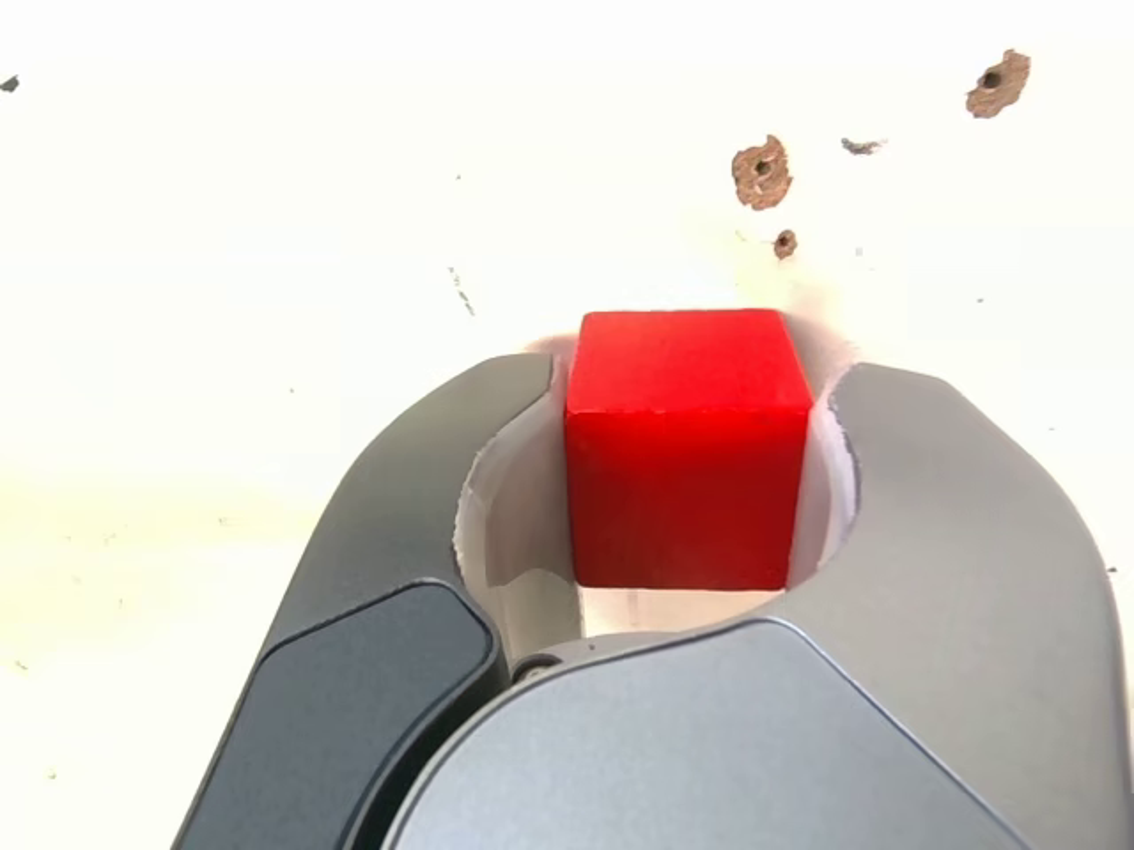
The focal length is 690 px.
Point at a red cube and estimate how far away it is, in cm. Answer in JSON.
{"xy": [683, 443], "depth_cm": 10.4}
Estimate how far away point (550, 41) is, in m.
0.111
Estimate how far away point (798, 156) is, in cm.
11.4
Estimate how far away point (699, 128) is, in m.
0.114
